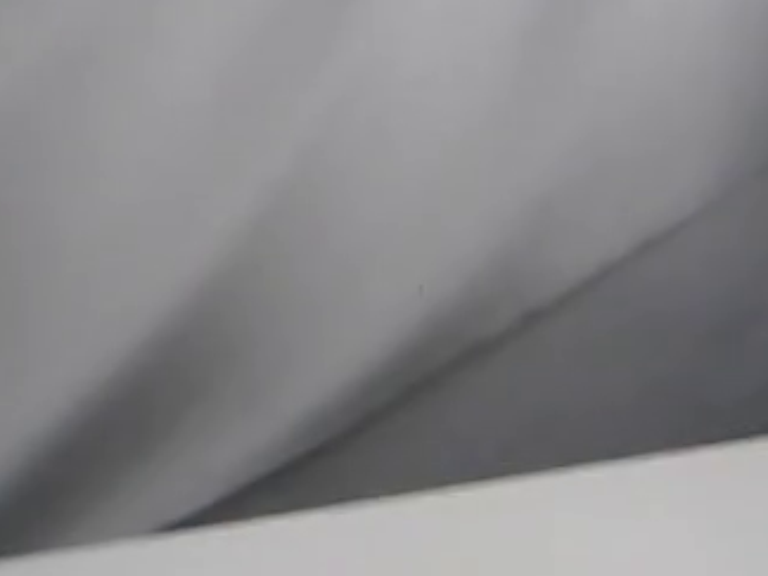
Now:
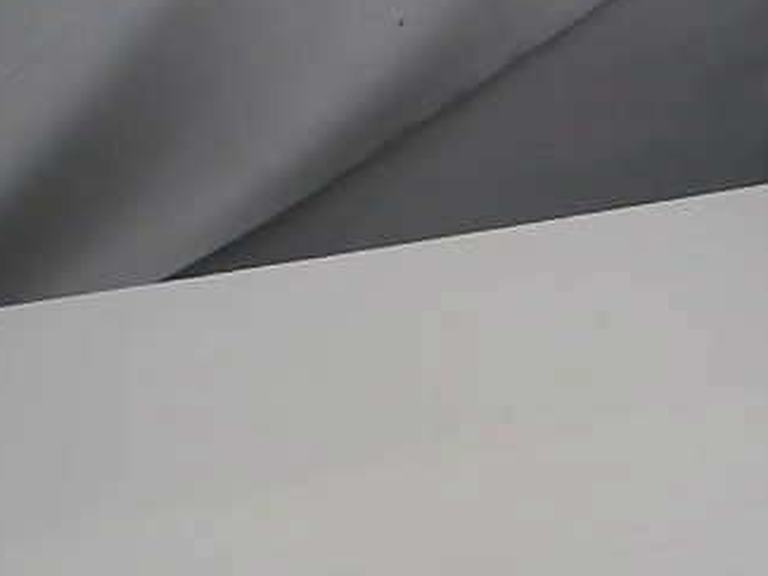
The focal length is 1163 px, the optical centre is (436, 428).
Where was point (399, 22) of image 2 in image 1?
[419, 287]
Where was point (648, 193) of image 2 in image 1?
[653, 437]
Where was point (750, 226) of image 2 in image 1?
[749, 483]
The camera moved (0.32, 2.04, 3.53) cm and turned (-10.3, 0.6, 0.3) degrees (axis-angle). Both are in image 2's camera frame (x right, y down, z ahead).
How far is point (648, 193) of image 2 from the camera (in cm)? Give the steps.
Same point in image 1: (653, 437)
Lens distortion: small
Without the rotation = (653, 437) rotated by (10.3, -0.6, -0.3) degrees = (643, 225)
Parallax in y = 225 - 193 = 32 px
Pixels from centre = 225 - 428 = -203 px
Depth = (focal length * move down - pixels from centre * move ahead) / parallax = (1163 * 2.04 - (-203) * 3.53) / 32 = (2372.52 - (-716.59)) / 32 = 3089.11 / 32 = 96.5 cm
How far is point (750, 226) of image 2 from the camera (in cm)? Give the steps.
Same point in image 1: (749, 483)
Lens distortion: small
Without the rotation = (749, 483) rotated by (10.3, -0.6, -0.3) degrees = (738, 271)
Parallax in y = 271 - 226 = 45 px
Pixels from centre = 271 - 428 = -157 px
Depth = (focal length * move down - pixels from centre * move ahead) / parallax = (1163 * 2.04 - (-157) * 3.53) / 45 = (2372.52 - (-554.21)) / 45 = 2926.73 / 45 = 65.0 cm
